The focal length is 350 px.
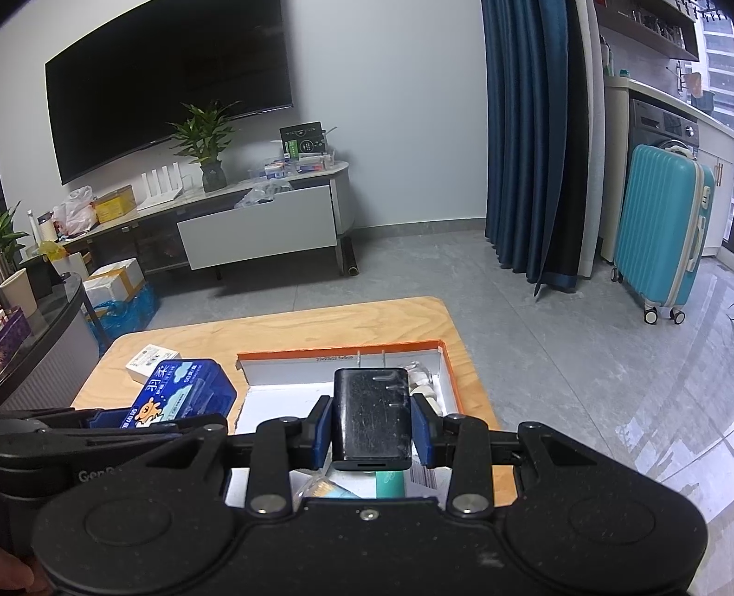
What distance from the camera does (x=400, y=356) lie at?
351mm

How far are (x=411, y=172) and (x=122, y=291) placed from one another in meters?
1.386

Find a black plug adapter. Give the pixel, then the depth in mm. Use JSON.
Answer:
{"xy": [372, 413], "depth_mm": 125}

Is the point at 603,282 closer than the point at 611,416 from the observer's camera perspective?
No

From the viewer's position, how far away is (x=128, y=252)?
1.266m

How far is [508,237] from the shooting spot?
131.4 centimetres

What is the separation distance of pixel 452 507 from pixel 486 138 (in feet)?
5.673

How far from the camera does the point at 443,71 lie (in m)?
1.301

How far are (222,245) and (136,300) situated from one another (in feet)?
1.510

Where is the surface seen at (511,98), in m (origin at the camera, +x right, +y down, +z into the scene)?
(0.530, -0.756, 1.053)

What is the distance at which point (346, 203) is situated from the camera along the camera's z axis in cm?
136.8

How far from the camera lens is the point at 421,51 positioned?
125.5cm

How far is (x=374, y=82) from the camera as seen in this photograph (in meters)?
1.331

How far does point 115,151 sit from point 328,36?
1137mm

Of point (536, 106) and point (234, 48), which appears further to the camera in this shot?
point (234, 48)

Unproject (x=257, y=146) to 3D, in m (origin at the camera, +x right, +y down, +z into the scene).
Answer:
(-0.503, -0.704, 1.434)

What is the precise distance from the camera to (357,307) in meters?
0.507

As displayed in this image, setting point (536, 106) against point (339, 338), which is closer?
point (339, 338)
